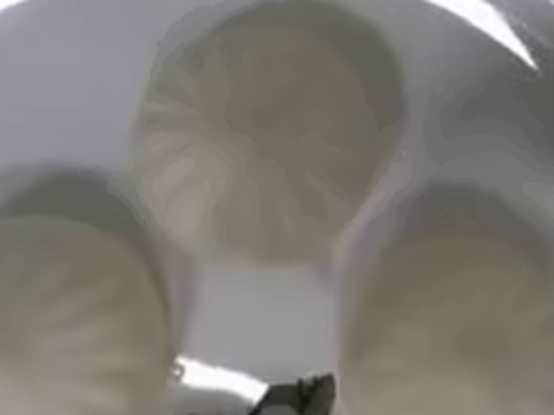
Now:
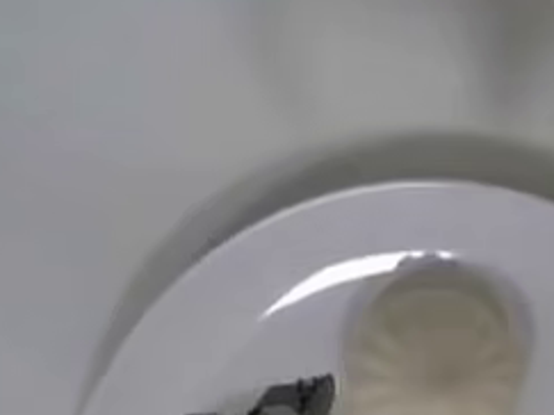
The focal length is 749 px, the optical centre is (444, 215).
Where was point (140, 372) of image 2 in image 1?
out of view
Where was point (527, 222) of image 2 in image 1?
out of view
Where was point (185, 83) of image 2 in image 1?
out of view
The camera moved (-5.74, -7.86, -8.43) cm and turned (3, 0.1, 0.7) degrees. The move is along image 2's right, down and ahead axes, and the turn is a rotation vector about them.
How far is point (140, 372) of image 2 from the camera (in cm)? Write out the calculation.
Same point in image 1: out of view, so can't triangulate
Depth ≈ 31.8 cm
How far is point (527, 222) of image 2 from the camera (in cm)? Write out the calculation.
Same point in image 1: out of view, so can't triangulate
Depth ≈ 33.1 cm
